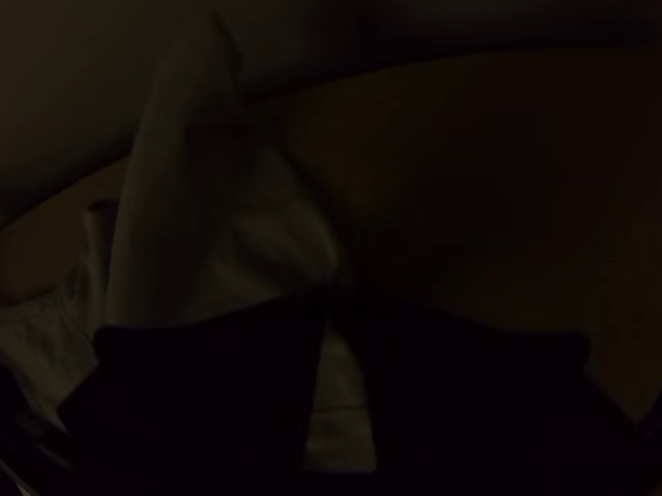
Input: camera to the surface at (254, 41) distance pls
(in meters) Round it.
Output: 0.13 m
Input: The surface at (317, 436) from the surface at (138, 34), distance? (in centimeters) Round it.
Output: 20 cm
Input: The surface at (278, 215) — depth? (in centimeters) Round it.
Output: 11 cm
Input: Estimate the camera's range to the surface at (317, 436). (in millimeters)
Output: 103 mm
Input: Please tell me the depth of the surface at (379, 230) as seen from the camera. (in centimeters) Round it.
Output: 11 cm
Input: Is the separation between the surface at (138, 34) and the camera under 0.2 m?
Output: Yes
